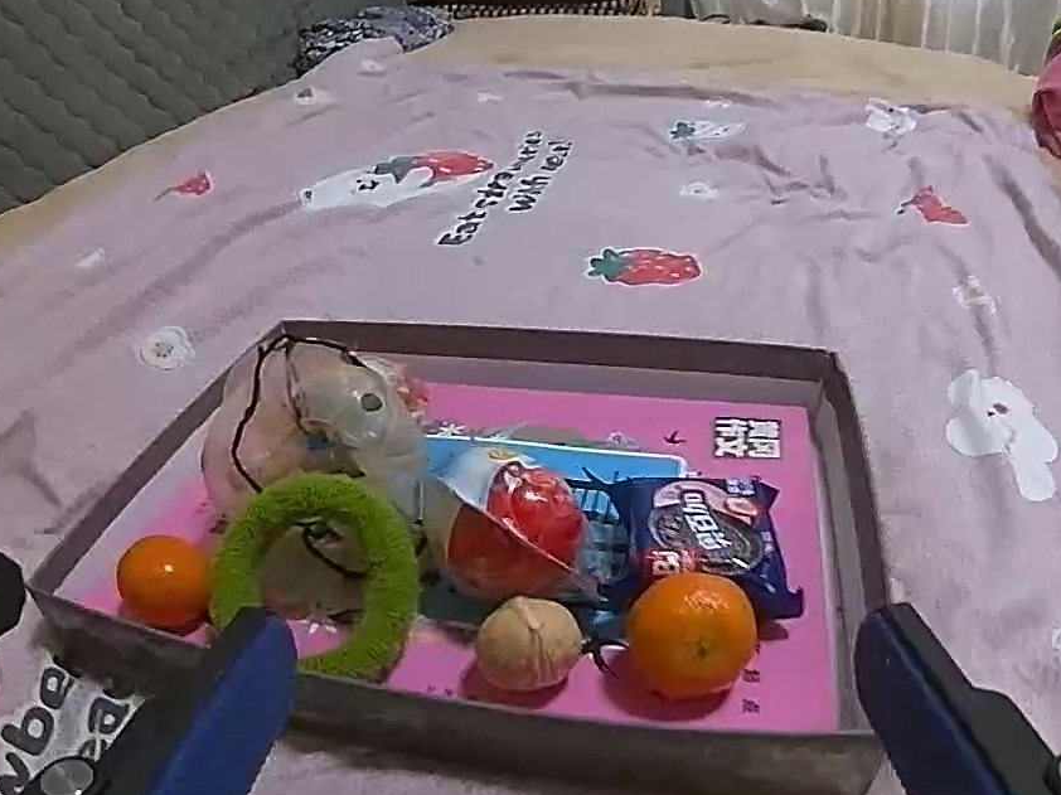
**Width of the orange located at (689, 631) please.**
About 4.0 centimetres across.

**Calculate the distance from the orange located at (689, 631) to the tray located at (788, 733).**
Approximately 4.4 centimetres.

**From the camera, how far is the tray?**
The depth is 18.6 centimetres.

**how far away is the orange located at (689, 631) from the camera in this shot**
It's 21.8 centimetres away.

